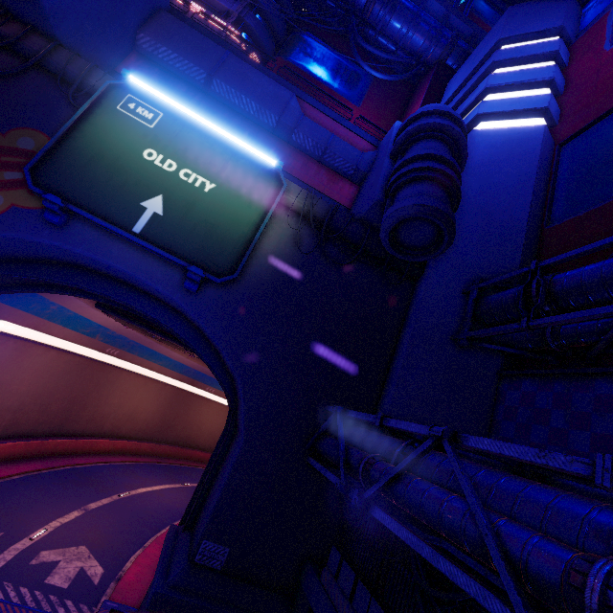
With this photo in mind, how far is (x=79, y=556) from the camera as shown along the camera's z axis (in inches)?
595

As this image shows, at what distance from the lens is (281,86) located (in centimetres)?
1681

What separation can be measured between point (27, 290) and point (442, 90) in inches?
1337

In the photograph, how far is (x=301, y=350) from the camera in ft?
40.4

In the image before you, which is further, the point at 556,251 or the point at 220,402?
the point at 220,402

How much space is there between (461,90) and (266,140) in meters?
16.3

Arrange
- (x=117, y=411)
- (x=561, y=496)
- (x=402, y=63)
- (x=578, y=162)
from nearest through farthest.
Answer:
1. (x=561, y=496)
2. (x=578, y=162)
3. (x=117, y=411)
4. (x=402, y=63)

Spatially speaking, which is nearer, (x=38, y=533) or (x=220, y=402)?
(x=38, y=533)

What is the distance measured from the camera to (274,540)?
10508 mm

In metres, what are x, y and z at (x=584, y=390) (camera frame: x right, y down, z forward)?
(7.67, 2.31, 8.45)

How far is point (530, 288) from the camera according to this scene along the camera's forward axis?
10156 mm

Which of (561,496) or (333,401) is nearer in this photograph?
(561,496)

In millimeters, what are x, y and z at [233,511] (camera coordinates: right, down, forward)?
(-2471, 6928, 10336)

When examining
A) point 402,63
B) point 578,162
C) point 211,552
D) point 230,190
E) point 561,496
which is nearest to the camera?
point 561,496

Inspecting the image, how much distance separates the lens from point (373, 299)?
13820 millimetres

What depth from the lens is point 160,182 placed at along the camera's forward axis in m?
11.5

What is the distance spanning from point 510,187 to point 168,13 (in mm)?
19257

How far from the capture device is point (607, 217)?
11.0 meters

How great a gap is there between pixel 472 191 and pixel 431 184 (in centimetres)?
559

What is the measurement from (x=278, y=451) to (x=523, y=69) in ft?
80.7

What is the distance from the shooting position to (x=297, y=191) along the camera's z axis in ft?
44.2

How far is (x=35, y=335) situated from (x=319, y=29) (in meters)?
37.5

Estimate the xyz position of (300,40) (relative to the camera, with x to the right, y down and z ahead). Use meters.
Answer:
(-0.62, -26.52, 30.58)
